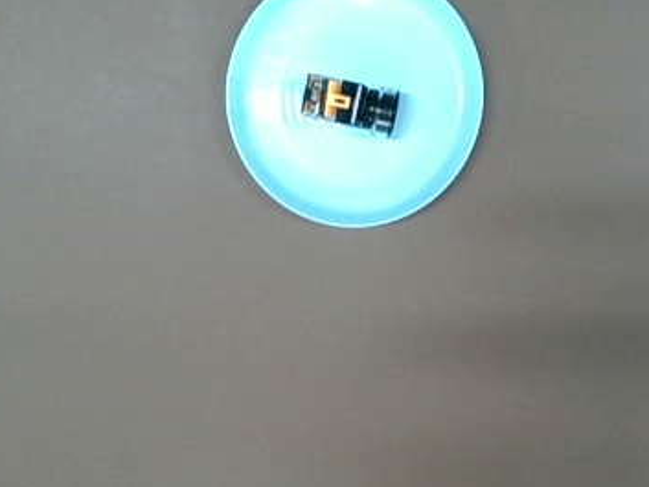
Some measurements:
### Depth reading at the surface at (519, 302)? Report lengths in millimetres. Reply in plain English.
It's 544 mm away.

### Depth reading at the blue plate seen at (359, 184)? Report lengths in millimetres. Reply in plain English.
It's 540 mm away.

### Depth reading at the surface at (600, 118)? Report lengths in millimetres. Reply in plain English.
It's 521 mm away.

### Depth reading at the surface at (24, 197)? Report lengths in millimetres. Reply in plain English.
It's 571 mm away.

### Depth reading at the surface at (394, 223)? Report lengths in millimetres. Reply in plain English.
It's 546 mm away.

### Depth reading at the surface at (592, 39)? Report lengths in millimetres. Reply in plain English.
It's 515 mm away.

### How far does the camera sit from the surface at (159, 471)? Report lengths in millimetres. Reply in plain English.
Roughly 592 mm from the viewpoint.

